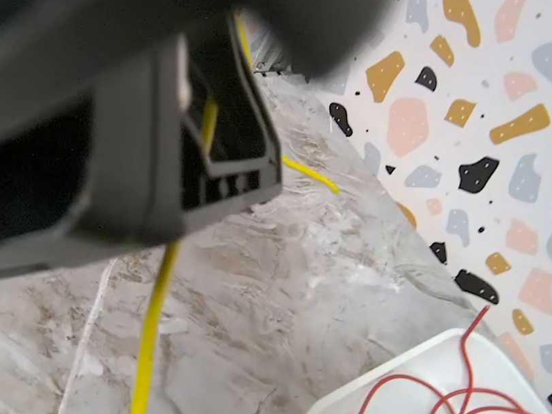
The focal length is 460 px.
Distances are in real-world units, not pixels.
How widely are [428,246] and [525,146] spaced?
0.138 metres

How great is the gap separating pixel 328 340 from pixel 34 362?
25.7 cm

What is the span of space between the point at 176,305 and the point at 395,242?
29.1cm

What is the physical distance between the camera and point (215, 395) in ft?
1.100

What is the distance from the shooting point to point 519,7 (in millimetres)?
525

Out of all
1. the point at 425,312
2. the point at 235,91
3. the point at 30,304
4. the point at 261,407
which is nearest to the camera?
the point at 235,91

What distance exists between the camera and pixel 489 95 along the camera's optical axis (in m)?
0.551

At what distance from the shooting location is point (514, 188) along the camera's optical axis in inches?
21.64

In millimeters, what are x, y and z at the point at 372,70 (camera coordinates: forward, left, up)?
(627, -105, 152)

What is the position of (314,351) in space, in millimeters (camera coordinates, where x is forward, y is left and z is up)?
(410, -29, -119)

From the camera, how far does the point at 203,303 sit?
0.377 meters

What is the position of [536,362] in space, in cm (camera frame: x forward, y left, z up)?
(55.9, -26.1, -15.8)

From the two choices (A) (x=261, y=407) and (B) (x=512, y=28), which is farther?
(B) (x=512, y=28)

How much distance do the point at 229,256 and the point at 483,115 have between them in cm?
30.8

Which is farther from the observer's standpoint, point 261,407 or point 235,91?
point 261,407

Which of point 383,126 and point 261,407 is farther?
point 383,126

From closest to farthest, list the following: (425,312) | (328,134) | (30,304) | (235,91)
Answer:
(235,91)
(30,304)
(425,312)
(328,134)

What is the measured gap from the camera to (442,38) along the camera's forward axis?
0.571 metres

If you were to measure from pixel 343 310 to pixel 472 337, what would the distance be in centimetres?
10.1

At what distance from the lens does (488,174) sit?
562 millimetres

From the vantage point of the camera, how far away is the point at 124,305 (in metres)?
0.336

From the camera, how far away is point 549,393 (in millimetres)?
555

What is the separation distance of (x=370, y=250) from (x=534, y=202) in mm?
156
